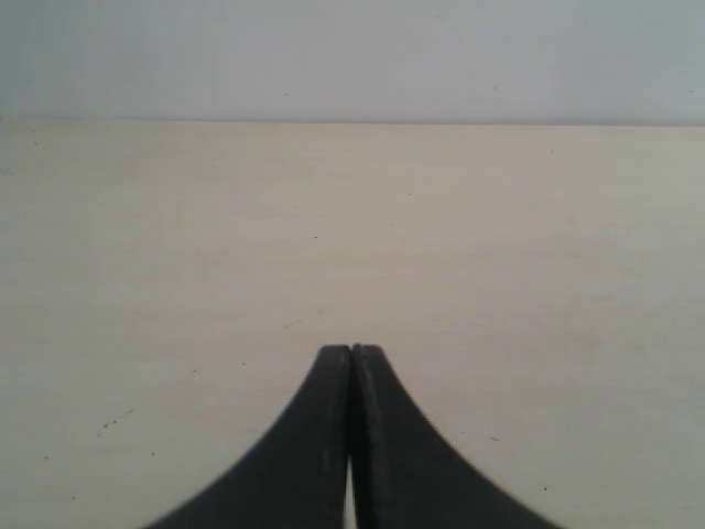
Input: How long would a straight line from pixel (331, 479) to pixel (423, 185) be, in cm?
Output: It's about 50.6 cm.
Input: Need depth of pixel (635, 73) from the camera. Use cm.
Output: It's about 68.5 cm away.
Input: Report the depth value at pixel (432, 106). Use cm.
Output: The camera is 70.4 cm from pixel (432, 106).
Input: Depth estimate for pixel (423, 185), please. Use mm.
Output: The camera is 561 mm from pixel (423, 185).
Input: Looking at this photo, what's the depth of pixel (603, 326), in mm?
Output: Depth: 389 mm.
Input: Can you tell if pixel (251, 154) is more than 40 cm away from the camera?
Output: Yes
